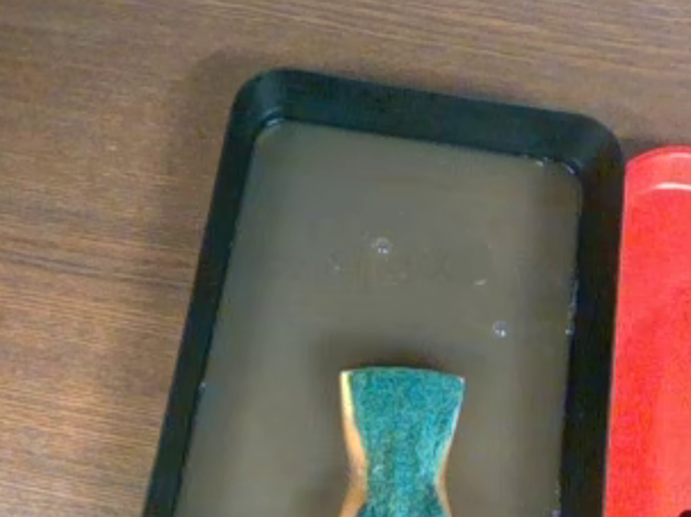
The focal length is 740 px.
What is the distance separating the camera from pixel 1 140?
15.41 inches

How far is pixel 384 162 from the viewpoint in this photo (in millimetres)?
394

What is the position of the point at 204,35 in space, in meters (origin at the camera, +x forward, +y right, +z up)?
(0.419, -0.080, 0.125)

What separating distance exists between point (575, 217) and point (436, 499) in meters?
0.166

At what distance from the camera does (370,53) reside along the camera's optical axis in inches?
16.52

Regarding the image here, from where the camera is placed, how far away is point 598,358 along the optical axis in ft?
1.122

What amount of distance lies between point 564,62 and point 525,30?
0.029 meters

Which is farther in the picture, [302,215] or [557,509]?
[302,215]

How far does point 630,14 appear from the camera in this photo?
436mm

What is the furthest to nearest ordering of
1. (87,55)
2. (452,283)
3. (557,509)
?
1. (87,55)
2. (452,283)
3. (557,509)

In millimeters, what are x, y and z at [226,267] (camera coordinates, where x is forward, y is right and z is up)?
(369, -60, -5)

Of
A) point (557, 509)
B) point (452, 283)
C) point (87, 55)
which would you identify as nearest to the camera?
point (557, 509)

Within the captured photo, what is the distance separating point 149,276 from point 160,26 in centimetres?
14.8

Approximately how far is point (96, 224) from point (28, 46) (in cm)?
11.7

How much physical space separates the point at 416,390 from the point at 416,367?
34mm

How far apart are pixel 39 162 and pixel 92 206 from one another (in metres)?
0.039

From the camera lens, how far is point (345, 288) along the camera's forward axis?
37.1 centimetres

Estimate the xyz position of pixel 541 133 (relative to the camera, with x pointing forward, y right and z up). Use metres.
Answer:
(0.381, 0.098, 0.062)

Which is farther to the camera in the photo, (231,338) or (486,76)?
(486,76)

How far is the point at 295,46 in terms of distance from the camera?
419mm

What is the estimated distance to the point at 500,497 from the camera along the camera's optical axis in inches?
13.43

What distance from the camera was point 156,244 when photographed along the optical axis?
14.82 inches

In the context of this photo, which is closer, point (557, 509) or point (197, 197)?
point (557, 509)
